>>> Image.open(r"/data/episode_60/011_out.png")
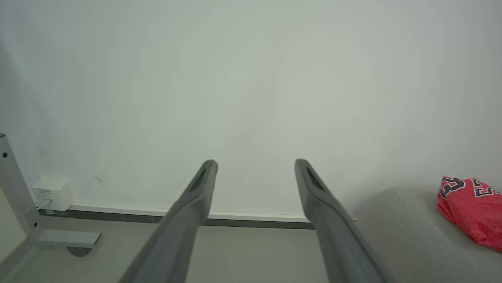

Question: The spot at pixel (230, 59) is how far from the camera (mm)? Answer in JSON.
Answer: {"result_mm": 500}

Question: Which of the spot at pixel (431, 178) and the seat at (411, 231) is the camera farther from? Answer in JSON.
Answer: {"result": "spot at pixel (431, 178)"}

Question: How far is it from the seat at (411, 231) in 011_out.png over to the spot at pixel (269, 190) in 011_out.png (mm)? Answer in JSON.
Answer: {"result_mm": 422}

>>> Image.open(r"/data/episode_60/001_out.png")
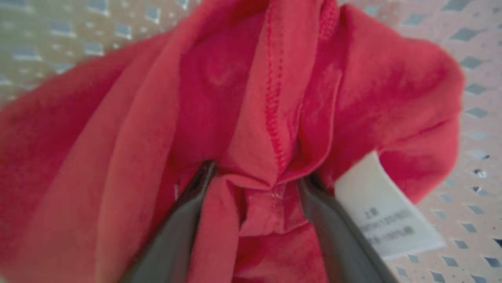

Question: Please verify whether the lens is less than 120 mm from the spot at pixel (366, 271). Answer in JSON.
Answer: {"result": true}

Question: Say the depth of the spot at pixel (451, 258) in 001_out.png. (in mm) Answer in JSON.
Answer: {"result_mm": 102}

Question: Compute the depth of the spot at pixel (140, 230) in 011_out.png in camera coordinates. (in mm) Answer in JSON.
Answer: {"result_mm": 666}

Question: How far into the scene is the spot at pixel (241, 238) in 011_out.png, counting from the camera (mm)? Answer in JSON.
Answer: {"result_mm": 719}

